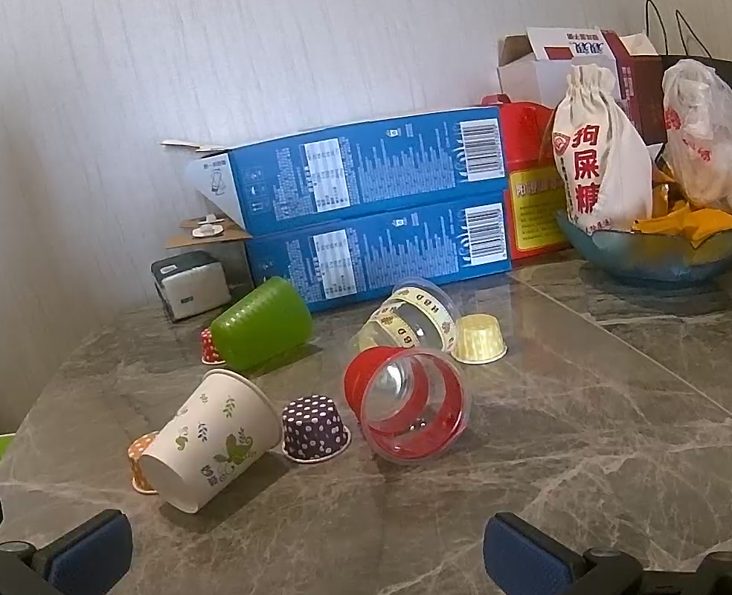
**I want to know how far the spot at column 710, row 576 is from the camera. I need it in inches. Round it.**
about 3 in

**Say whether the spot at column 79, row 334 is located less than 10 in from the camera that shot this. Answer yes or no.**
no

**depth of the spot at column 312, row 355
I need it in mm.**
about 545 mm

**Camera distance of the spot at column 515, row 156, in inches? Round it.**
about 26 in

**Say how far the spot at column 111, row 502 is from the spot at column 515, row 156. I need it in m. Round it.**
about 0.58 m

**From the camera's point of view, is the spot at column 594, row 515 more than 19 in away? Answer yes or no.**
no

